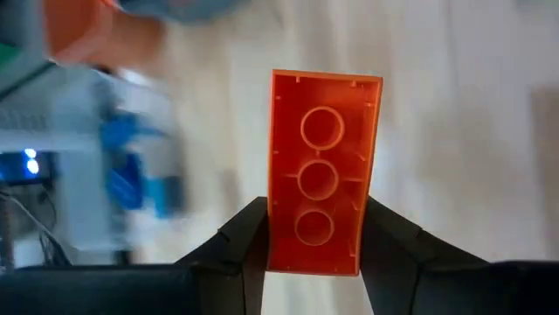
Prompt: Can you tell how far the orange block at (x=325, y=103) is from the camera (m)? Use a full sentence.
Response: The z-distance from the camera to the orange block at (x=325, y=103) is 0.084m.

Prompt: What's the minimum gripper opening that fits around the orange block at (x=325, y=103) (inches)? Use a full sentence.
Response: Width-wise, the orange block at (x=325, y=103) comes in at 1.2in.

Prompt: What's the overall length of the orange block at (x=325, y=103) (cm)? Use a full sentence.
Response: The overall length of the orange block at (x=325, y=103) works out to 6.3cm.

